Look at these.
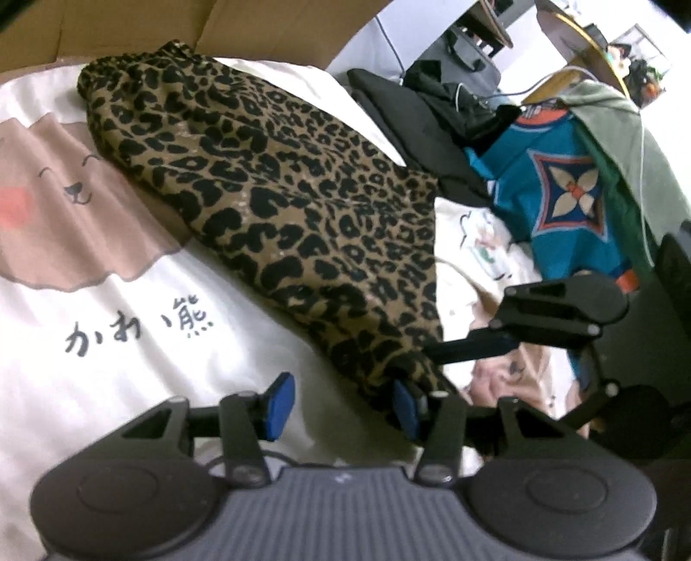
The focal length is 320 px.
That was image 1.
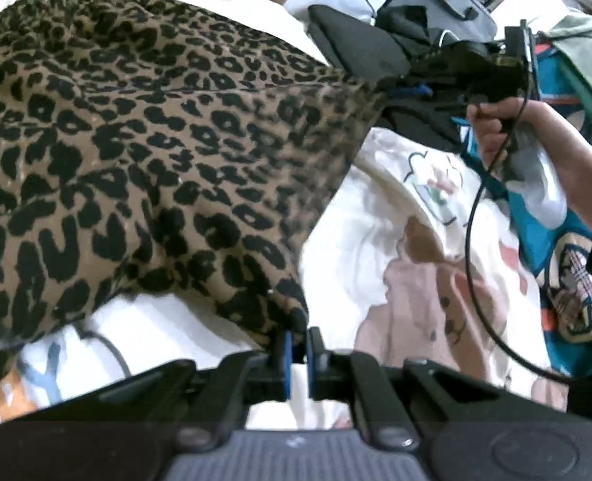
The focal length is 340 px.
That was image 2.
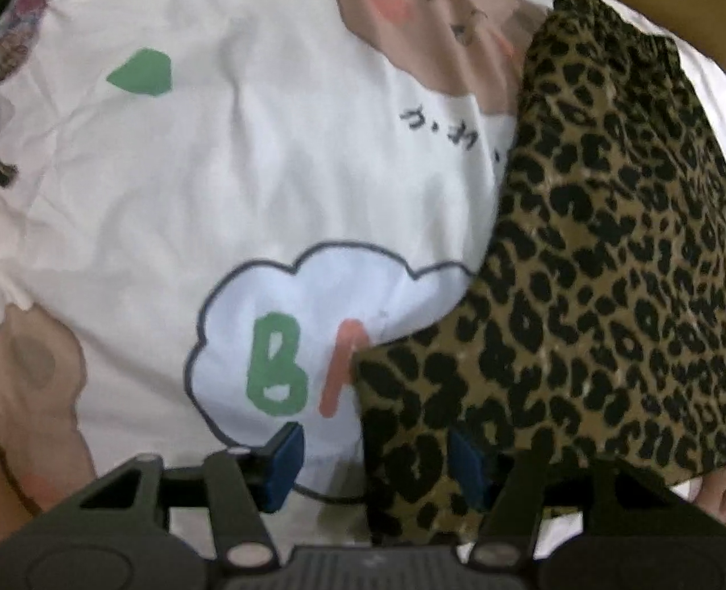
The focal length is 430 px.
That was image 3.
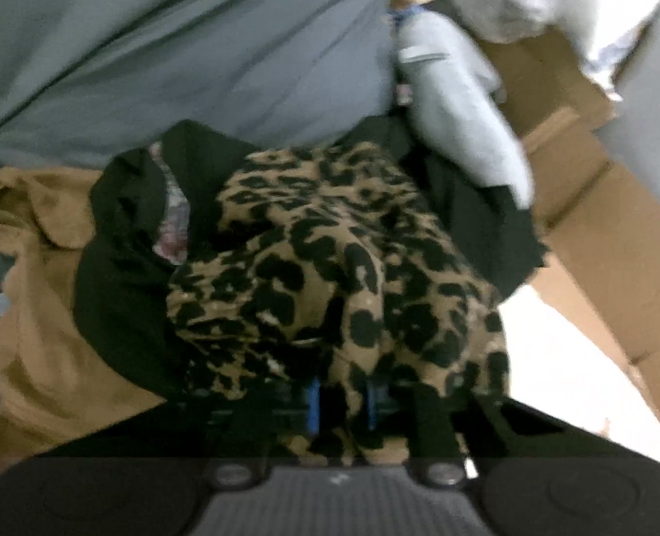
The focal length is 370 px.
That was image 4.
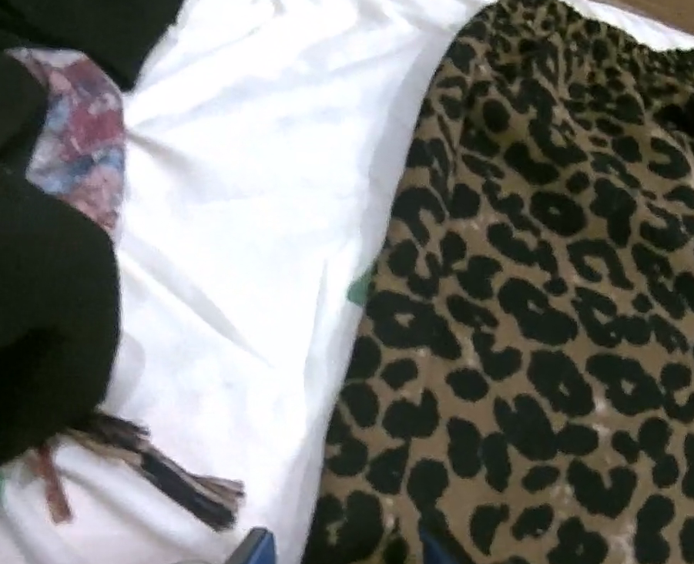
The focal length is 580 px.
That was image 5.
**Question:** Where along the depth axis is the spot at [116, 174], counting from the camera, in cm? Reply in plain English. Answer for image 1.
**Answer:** 16.5 centimetres or so.

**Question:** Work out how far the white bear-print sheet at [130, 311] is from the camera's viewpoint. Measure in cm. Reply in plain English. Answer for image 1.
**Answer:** 14.9 centimetres from the camera.

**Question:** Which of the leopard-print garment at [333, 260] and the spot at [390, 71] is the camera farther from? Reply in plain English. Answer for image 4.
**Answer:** I'd go with the spot at [390, 71].

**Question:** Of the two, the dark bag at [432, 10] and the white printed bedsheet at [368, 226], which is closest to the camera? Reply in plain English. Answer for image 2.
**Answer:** The white printed bedsheet.

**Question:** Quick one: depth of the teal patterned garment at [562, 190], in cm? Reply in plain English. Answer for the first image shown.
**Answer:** Roughly 50.6 centimetres.

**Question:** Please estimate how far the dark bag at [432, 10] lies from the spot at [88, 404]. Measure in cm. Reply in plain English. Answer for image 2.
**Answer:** It's about 84.5 centimetres.

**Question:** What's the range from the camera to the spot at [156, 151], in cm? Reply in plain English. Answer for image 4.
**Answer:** About 25.0 centimetres.

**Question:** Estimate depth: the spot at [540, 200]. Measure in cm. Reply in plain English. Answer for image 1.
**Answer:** The depth is 54.5 centimetres.

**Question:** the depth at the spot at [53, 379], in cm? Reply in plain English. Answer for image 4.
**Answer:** Somewhere near 15.4 centimetres.

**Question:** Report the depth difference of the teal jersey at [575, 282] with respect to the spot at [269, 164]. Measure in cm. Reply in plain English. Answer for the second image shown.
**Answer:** 11.8 centimetres behind.

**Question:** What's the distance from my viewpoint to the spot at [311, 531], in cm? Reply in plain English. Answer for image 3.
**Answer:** About 17.9 centimetres from the camera.

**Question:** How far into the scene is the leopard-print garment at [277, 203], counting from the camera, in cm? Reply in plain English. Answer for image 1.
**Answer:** 21.1 centimetres, roughly.

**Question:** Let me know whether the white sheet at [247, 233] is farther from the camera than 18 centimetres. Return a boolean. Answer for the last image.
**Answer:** True

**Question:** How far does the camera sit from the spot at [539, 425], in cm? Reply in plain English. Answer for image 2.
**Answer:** I'd estimate 4.9 centimetres.

